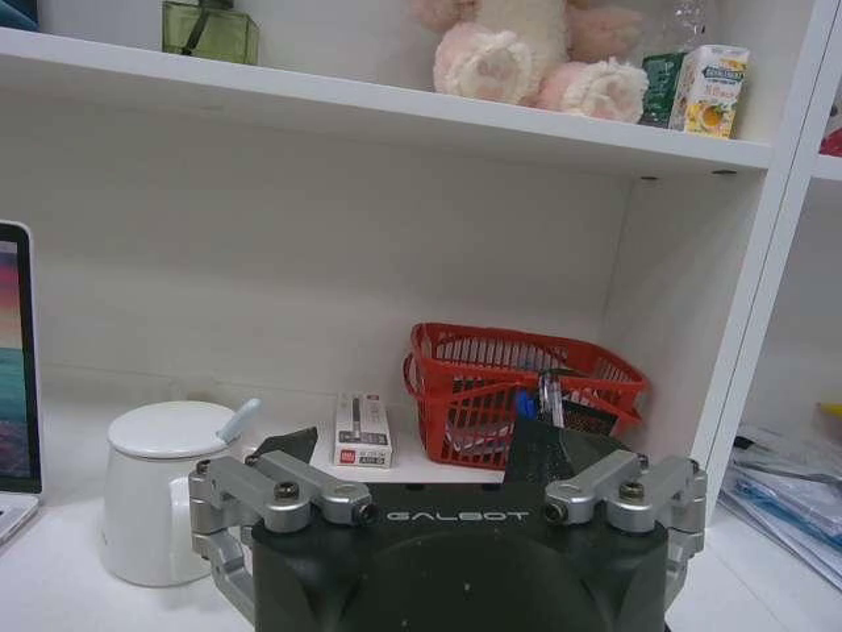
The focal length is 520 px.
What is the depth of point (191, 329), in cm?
63.1
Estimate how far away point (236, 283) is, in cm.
62.2
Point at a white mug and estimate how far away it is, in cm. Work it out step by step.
Position in the image: (159, 440)
Edges: (145, 585), (174, 402)
Apparent size = √((174 - 145)² + (585 - 402)²) = 185 px
True size ≈ 11.6 cm
Depth = focal length × true size / apparent size = 520 × 11.6 / 185 = 32.6 cm
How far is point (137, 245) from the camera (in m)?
0.606
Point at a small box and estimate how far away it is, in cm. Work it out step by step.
Position in the image: (361, 437)
Edges: (336, 428), (388, 431)
Apparent size = √((388 - 336)² + (431 - 428)²) = 52 px
True size ≈ 5.4 cm
Depth = focal length × true size / apparent size = 520 × 5.4 / 52 = 54.0 cm
